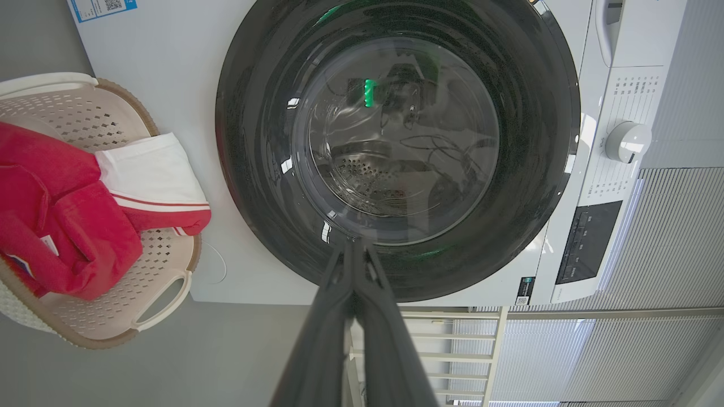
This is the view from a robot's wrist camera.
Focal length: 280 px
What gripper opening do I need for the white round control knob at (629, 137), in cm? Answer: 5.0
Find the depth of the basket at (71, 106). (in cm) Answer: 30.8
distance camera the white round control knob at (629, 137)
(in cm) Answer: 31.7
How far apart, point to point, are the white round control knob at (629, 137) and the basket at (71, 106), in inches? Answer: 26.1
